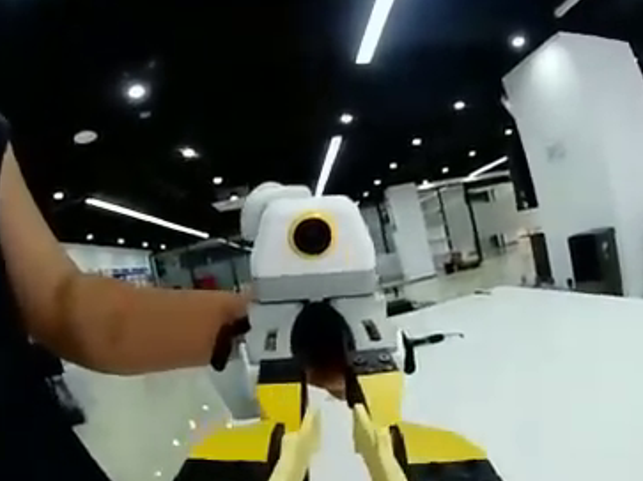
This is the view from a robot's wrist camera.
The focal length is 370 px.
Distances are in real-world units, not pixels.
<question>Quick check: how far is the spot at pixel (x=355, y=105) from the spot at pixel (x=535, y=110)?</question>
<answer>~1.9m</answer>
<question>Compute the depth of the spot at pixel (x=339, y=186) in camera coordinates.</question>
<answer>~5.4m</answer>
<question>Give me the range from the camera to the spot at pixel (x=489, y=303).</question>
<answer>~1.6m</answer>
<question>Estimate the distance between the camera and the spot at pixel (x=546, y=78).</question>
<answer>~2.7m</answer>
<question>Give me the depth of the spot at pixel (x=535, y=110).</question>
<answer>~2.9m</answer>
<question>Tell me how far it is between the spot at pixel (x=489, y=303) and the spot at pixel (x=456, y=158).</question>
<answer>~3.8m</answer>
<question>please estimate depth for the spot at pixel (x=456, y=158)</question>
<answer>~5.0m</answer>
